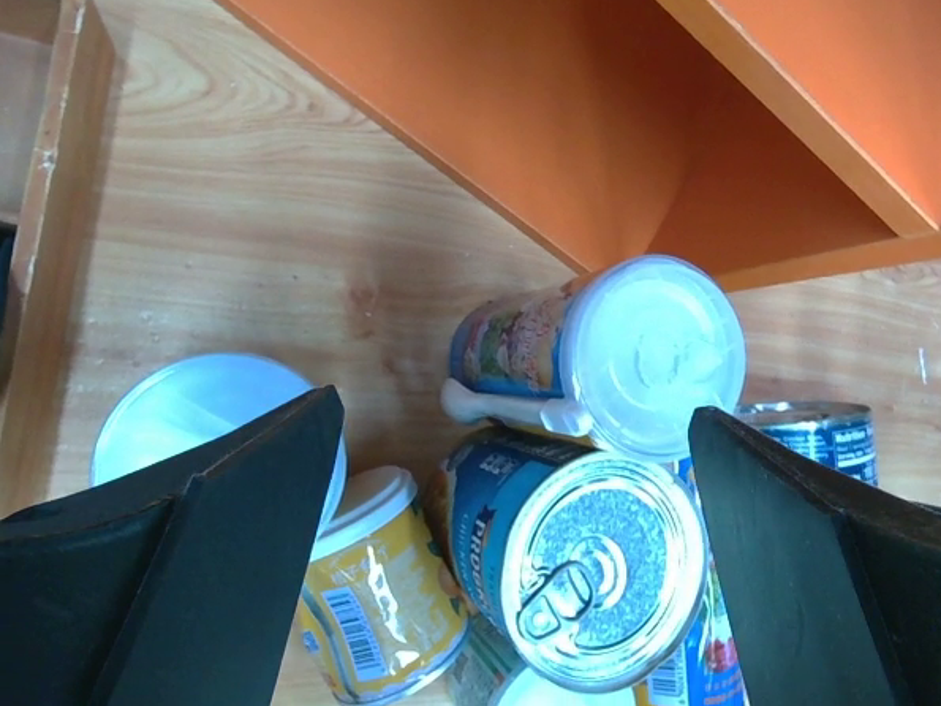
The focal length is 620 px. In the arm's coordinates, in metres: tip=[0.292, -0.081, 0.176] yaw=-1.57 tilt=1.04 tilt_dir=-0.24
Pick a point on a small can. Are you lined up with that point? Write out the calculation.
Small can: pixel (578, 545)
Spot straight below the gripper: (390, 406)
Gap right in the picture: about 0.050 m
Gap up in the picture: about -0.047 m
Picture right, in the arm's axes = (cos(yaw), sin(yaw)) = (cos(-1.57), sin(-1.57)) = (0.001, -1.000)
Picture up, in the arm's axes = (-sin(yaw), cos(yaw)) = (1.000, 0.001)
Move = gap right * picture right + gap up * picture up = 0.050 * (0.001, -1.000) + (-0.047) * (1.000, 0.001) = (-0.047, -0.050) m
Target = tip + move = (0.292, -0.081) + (-0.047, -0.050) = (0.245, -0.131) m
Distance to move = sqrt((-0.047)^2 + (-0.050)^2) = 0.069 m
Lined up (within 0.02 m)? 0.069 >= 0.02, so no
